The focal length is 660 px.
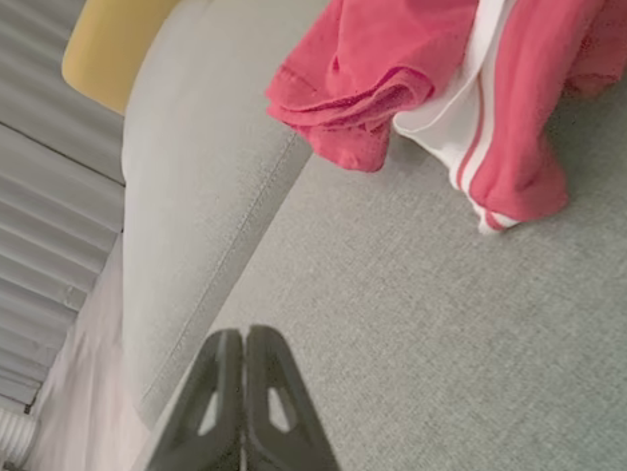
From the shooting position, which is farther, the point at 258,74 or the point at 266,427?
the point at 258,74

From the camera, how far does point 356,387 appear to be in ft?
0.852

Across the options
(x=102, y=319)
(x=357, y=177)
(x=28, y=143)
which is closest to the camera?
(x=357, y=177)

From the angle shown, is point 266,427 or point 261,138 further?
point 261,138

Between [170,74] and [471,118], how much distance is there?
147.6cm

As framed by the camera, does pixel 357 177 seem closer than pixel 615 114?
No

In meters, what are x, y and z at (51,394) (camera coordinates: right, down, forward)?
(-1.495, 0.901, 3.562)

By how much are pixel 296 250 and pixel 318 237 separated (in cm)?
2.7

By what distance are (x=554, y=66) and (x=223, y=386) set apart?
15.2cm

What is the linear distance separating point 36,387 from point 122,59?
2419 mm

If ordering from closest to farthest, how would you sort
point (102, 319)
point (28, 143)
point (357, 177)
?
point (357, 177) < point (102, 319) < point (28, 143)

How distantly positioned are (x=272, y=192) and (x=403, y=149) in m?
0.346

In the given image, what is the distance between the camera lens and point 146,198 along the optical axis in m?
1.103

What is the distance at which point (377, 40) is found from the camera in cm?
26.2

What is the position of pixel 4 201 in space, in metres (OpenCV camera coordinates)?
(-1.819, -0.208, 3.736)

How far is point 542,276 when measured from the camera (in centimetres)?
21.2

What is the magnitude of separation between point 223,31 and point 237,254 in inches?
25.40

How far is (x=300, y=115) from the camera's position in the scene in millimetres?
302

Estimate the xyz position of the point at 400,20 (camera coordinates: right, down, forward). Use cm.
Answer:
(3.0, -7.5, 24.6)

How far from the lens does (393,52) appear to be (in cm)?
25.0

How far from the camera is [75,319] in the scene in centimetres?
399.2

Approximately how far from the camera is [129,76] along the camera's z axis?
2860 mm

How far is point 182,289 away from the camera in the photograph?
0.709 meters
